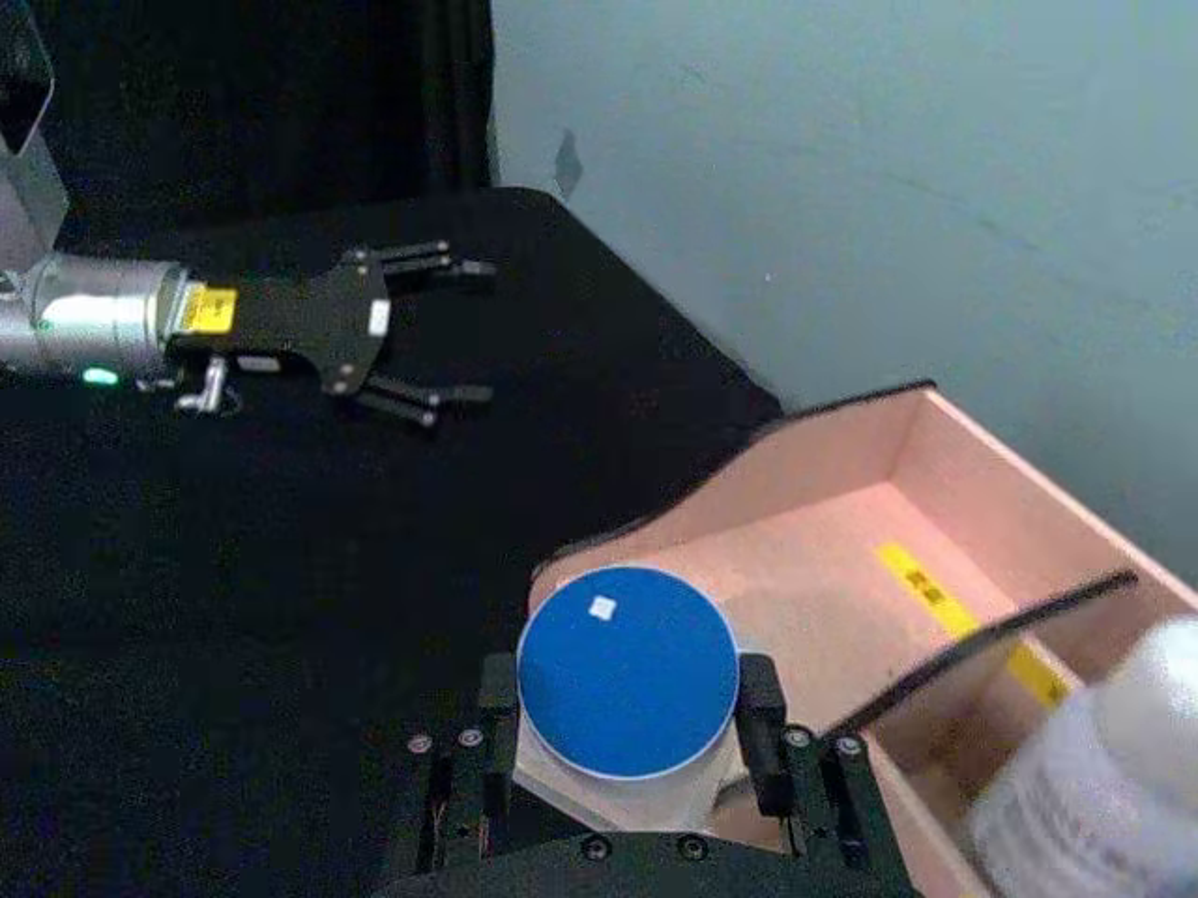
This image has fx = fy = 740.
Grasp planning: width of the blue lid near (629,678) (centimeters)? Best guess: 4.6 cm.
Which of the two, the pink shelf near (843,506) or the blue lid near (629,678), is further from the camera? The pink shelf is the farther one.
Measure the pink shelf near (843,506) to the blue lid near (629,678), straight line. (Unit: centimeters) Just about 21.5 cm.
